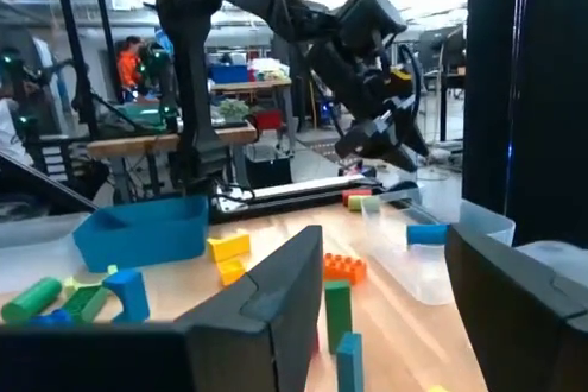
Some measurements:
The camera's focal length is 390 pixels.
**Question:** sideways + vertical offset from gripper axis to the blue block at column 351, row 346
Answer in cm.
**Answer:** left 0.7, then down 16.2

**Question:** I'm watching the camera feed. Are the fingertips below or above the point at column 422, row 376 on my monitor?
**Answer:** above

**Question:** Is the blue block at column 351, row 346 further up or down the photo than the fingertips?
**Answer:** down

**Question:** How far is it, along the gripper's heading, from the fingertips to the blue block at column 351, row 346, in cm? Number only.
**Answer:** 13.3

